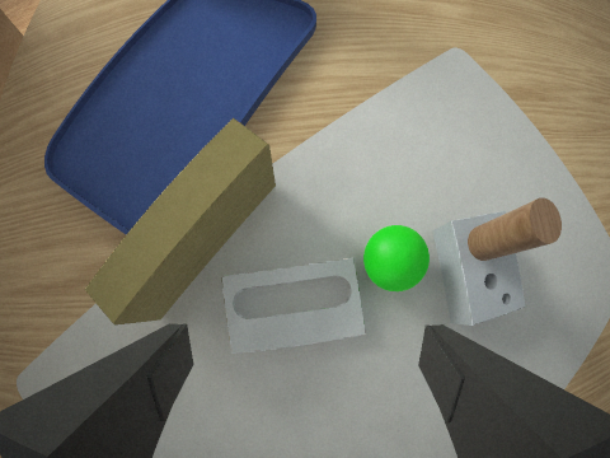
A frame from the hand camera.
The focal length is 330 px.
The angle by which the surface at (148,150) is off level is 0 deg.
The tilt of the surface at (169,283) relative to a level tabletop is 90 deg.
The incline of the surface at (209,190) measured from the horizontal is 0 deg.
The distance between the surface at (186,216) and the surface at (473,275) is 177 millimeters.
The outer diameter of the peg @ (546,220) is 24 millimeters.
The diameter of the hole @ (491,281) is 11 millimeters.
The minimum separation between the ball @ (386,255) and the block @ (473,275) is 19 millimeters.
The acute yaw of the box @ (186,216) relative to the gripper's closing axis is 51 deg.
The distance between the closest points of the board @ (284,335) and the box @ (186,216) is 15 millimeters.
